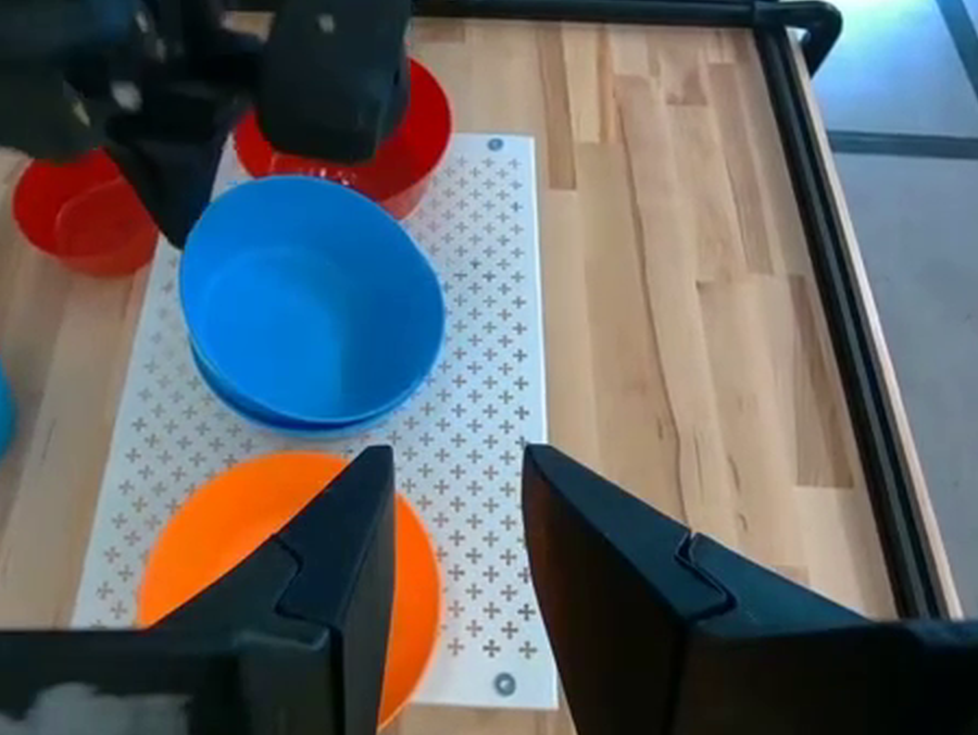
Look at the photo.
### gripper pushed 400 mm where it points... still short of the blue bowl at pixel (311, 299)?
No.

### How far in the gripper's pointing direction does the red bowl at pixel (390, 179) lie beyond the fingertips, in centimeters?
Approx. 31.2 cm.

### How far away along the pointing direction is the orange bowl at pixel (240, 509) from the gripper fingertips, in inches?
Approx. 6.6 in.

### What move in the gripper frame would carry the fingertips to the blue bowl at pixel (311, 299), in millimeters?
Left: 62 mm, down: 42 mm, forward: 263 mm.

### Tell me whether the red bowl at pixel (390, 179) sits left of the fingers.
Yes.

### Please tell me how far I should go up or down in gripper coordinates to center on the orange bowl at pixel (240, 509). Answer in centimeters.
Down: 10.9 cm.

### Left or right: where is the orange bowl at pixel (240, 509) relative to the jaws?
Left.

